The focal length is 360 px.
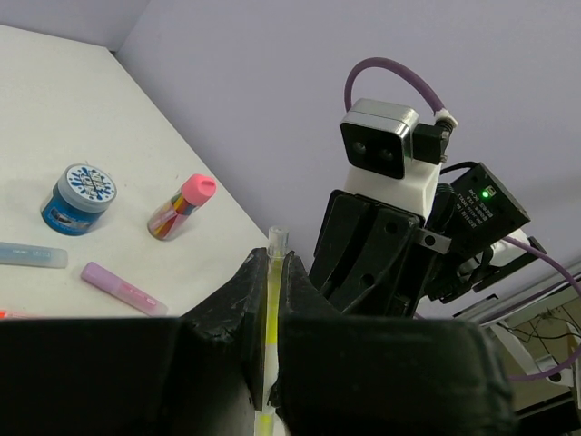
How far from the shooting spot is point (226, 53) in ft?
2.542

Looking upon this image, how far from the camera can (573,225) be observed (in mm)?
663

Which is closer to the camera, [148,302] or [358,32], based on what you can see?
[148,302]

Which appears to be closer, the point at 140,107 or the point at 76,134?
the point at 76,134

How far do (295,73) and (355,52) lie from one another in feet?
0.420

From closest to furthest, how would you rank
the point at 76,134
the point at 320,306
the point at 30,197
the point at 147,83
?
the point at 320,306, the point at 30,197, the point at 76,134, the point at 147,83

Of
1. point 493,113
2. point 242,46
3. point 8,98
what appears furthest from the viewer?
point 242,46

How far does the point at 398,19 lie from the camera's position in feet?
2.167

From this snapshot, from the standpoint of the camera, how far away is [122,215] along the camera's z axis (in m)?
0.539

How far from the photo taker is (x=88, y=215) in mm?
437

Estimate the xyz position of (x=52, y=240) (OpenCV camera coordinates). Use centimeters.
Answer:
(-29.1, 2.3, 43.1)

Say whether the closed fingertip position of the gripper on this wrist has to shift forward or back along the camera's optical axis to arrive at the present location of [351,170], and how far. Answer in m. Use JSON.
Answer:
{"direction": "forward", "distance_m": 0.093}

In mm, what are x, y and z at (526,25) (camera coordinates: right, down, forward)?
(404, -333, 602)

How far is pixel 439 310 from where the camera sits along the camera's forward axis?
0.796 m

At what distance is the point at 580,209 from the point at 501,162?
16.4 cm

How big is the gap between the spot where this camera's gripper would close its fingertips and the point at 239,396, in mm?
87

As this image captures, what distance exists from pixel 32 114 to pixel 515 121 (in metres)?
0.806

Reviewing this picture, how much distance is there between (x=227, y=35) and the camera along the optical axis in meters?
0.764

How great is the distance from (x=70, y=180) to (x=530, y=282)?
826 millimetres

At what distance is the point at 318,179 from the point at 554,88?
1.498 feet

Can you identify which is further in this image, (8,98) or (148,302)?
(8,98)

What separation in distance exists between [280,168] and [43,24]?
1.724 ft

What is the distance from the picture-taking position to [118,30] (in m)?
0.798

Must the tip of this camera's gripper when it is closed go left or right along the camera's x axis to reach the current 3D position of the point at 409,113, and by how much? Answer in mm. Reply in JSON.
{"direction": "right", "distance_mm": 74}

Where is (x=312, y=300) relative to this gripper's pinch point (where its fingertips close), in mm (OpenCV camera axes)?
(12, 4, -57)

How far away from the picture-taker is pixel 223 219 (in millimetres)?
736

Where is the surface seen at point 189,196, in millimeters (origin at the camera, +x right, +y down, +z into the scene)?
(-147, -36, 517)
